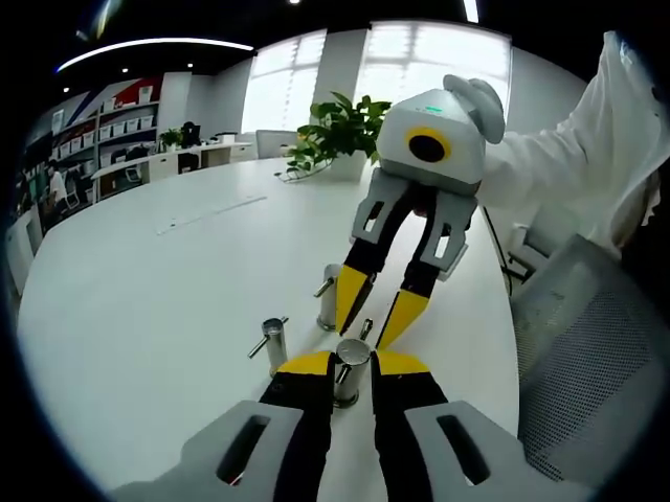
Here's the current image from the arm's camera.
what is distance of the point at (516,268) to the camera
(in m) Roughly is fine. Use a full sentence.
Seen from the camera, the point at (516,268) lies at a depth of 1.93 meters.
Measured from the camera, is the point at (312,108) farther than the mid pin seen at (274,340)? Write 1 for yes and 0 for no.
1
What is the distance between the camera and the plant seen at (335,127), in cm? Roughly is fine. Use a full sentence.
Relative to the camera, the plant seen at (335,127) sits at a depth of 73 centimeters.
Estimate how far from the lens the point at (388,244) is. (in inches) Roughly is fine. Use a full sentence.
The depth of the point at (388,244) is 7 inches.
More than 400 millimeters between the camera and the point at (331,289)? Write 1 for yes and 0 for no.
0
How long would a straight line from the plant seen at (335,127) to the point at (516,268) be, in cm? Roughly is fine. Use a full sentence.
From the plant seen at (335,127) to the point at (516,268) it is 232 centimeters.
